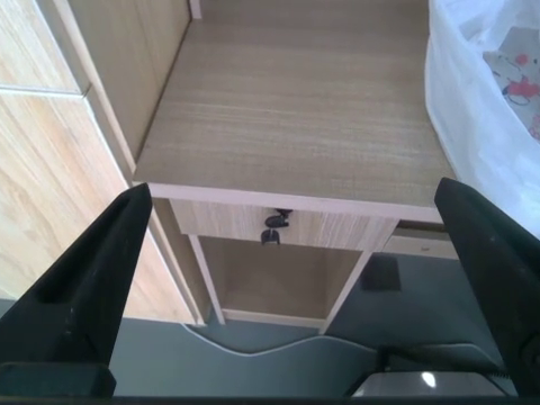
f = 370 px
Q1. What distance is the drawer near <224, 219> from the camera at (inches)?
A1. 19.2 inches

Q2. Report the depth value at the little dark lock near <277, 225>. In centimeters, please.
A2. 45.3 centimeters

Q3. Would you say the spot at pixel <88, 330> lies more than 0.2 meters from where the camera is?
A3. no

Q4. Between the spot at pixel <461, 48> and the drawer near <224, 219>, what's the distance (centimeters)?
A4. 33.2 centimeters

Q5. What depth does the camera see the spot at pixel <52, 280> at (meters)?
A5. 0.085 meters

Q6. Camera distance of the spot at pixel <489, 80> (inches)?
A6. 14.5 inches

